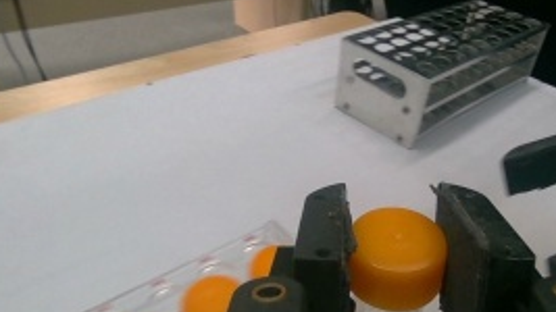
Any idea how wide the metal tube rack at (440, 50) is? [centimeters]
approx. 11.0 centimeters
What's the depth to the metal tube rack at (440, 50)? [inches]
approx. 16.8 inches
